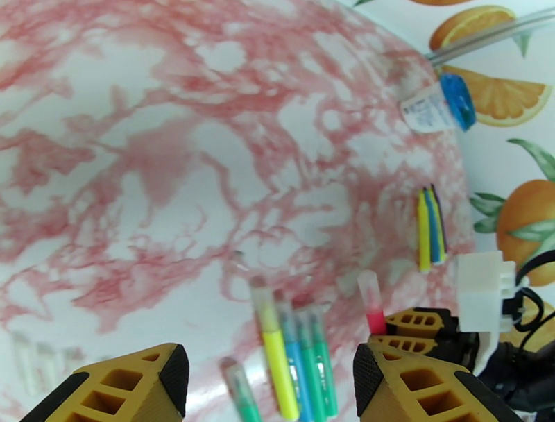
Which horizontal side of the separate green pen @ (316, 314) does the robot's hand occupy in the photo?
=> Left
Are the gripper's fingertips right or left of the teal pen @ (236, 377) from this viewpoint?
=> Right
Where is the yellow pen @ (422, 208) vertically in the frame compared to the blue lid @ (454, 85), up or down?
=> Down
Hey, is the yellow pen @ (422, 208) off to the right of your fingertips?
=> Yep
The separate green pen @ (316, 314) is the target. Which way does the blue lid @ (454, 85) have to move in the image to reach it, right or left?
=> Left
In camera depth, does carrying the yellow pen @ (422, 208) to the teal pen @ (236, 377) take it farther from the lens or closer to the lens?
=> Closer
